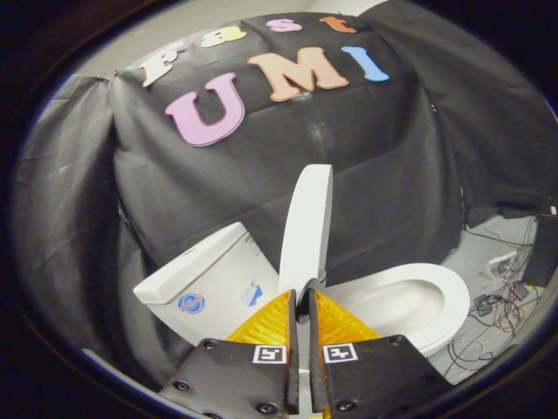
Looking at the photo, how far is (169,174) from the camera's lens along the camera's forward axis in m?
0.643

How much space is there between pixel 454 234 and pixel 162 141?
1579mm

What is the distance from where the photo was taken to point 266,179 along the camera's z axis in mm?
678

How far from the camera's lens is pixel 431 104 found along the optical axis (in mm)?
673

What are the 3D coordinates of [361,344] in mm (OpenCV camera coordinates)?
(34, 68, 58)

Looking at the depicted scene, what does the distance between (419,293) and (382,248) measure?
0.441 m

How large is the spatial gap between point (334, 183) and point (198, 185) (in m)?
0.501

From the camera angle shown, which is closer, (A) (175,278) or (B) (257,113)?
(A) (175,278)

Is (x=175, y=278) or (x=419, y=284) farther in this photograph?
(x=419, y=284)

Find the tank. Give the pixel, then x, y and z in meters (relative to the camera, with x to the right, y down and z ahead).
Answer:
(198, 274), at (-0.148, 0.131, 0.310)

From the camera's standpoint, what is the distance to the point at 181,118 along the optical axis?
0.607 metres

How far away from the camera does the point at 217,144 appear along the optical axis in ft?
2.108

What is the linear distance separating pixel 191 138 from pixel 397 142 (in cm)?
84.9

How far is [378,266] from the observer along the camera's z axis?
761 millimetres

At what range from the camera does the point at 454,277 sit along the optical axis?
0.266 metres

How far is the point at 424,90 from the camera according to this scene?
0.655 metres

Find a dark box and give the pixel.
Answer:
[547,245]

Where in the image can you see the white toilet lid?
(307, 227)

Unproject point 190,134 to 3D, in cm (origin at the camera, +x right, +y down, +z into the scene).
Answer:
(-34.1, -32.4, 62.6)
